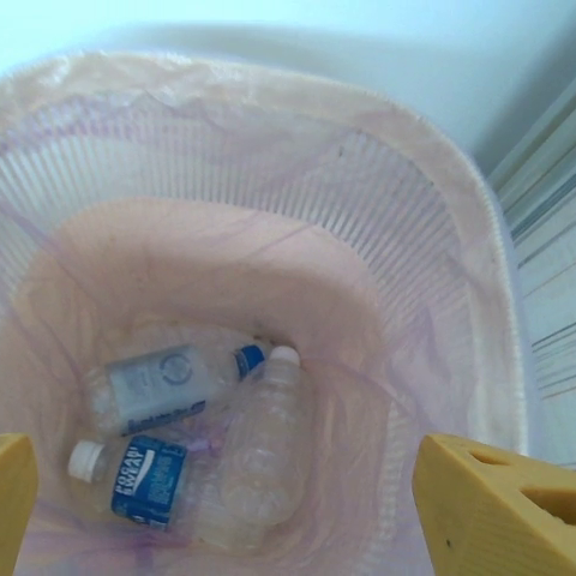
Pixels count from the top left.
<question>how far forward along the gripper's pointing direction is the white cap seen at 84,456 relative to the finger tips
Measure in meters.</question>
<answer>0.210</answer>
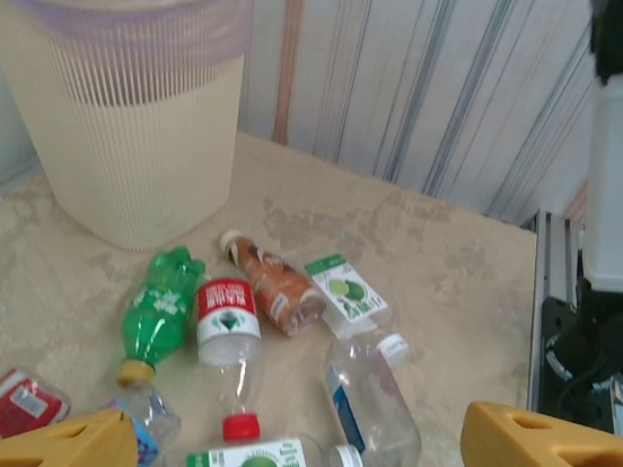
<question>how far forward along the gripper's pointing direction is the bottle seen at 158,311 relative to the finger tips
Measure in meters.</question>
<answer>0.285</answer>
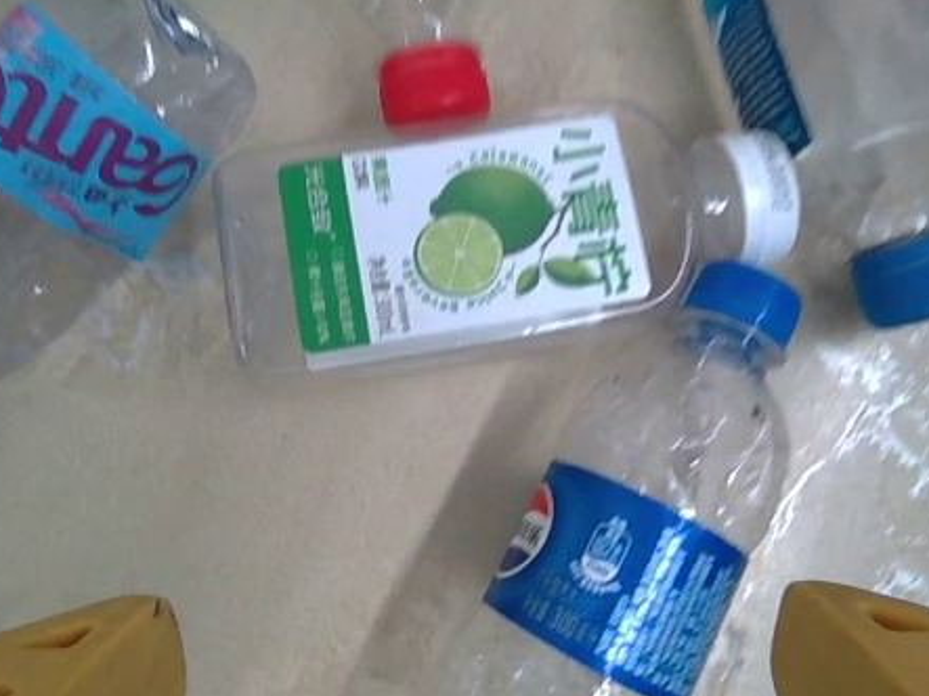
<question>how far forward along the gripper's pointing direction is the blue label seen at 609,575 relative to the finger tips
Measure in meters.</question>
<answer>0.078</answer>
